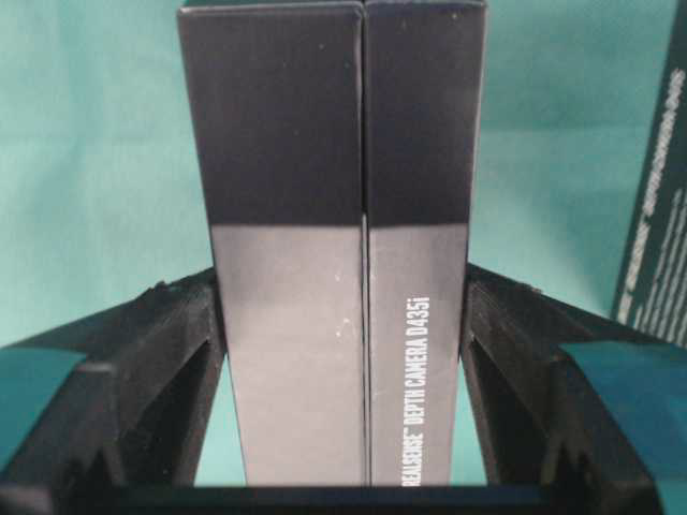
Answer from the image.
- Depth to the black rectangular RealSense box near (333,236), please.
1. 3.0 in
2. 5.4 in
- 2. 5.4 in
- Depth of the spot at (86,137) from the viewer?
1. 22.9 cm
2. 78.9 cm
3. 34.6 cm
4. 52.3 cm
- 1. 22.9 cm
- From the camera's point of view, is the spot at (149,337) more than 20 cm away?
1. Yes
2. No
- 2. No
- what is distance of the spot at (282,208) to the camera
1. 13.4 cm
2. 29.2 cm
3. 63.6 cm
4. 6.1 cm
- 1. 13.4 cm
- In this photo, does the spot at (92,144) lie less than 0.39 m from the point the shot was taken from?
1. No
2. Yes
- 2. Yes
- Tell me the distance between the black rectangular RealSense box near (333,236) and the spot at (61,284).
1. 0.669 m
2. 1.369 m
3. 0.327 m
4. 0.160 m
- 4. 0.160 m
